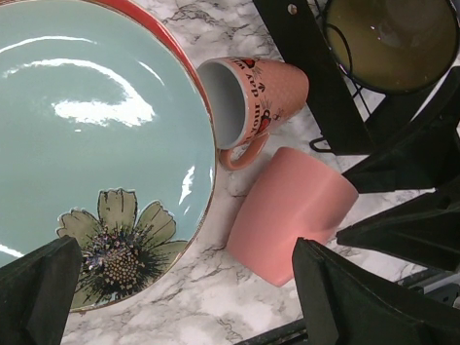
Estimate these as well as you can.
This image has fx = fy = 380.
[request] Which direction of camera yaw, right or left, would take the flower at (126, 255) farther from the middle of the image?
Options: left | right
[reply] right
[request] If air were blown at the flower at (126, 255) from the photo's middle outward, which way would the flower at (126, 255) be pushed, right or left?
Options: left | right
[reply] left
